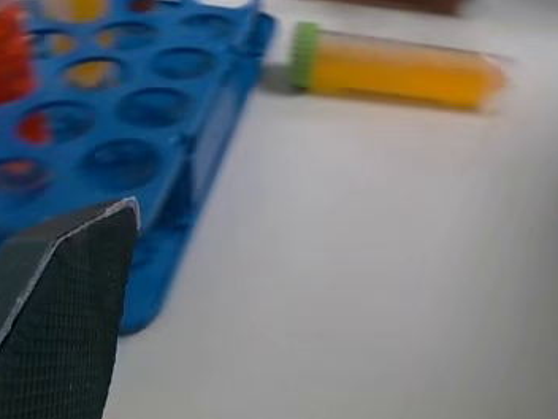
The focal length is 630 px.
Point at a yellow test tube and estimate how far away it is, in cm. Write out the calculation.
Position in the image: (332, 61)
Endpoints: (292, 53), (497, 91)
Size in pixels = sqrt((497 - 292)^2 + (91 - 53)^2) = 208 px
Real size ≈ 10.8 cm
Depth = focal length * real size / size in pixels = 630 * 10.8 / 208 = 32.7 cm
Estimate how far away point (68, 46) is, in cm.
27.7
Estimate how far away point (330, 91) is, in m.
0.332
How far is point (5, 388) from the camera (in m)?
0.061
